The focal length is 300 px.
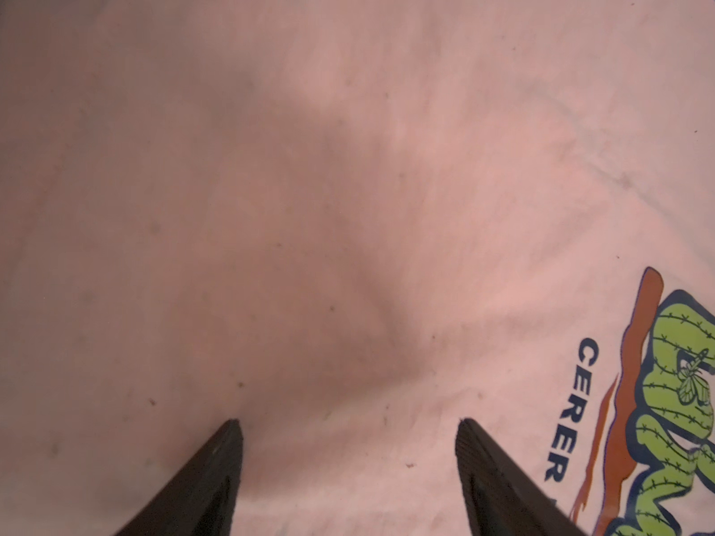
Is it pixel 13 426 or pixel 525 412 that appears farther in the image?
pixel 525 412

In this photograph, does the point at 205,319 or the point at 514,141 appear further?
the point at 514,141

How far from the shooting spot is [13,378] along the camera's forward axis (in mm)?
74

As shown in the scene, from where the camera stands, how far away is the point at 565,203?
138 mm

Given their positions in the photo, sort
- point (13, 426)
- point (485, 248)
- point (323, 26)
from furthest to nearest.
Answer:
point (485, 248)
point (323, 26)
point (13, 426)

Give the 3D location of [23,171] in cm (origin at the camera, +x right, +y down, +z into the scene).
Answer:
(-8.5, -2.3, 7.3)

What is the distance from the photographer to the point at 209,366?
90 millimetres

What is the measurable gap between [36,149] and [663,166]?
25.9 centimetres

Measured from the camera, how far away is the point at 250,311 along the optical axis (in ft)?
0.309

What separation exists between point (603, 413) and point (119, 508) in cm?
20.1

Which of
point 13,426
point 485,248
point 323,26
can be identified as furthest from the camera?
point 485,248

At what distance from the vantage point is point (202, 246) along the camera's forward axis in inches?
3.49

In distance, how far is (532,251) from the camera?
0.132 meters

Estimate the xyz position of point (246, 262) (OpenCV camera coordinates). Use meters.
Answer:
(-0.035, -0.002, 0.094)

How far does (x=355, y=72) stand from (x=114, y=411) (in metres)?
0.122

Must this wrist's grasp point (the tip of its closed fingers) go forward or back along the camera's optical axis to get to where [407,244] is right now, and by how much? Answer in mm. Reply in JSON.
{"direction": "forward", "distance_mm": 18}

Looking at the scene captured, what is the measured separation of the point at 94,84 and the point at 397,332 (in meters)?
0.114

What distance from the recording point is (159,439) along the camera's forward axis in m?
0.086

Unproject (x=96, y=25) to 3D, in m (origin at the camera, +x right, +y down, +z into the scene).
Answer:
(-0.070, -0.061, 0.078)

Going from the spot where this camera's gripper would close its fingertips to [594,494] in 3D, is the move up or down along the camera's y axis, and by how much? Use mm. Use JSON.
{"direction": "down", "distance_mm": 53}

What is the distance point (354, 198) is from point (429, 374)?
0.226 feet

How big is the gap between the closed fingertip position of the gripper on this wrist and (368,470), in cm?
2.3

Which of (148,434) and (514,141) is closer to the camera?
(148,434)

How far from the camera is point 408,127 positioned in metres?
0.110

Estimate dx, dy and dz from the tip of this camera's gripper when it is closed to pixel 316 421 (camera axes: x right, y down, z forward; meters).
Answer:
(-0.011, -0.002, 0.008)

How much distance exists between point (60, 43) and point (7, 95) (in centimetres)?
1.8

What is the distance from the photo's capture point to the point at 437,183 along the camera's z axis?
11.6cm
